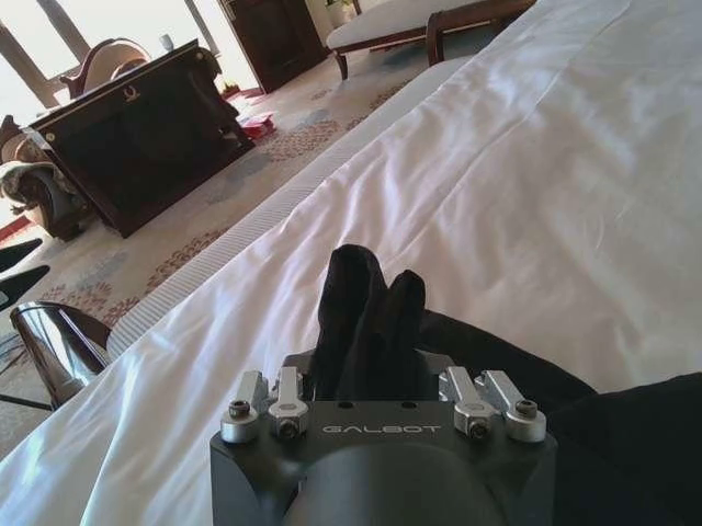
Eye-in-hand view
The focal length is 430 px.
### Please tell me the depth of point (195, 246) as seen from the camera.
Close to 230.9 cm.

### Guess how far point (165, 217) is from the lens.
Roughly 284.1 cm.

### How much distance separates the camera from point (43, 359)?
Around 70.1 cm.

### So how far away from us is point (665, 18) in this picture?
Around 65.0 cm.

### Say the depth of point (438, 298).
Roughly 39.9 cm.

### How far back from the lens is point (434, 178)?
About 55.8 cm from the camera.

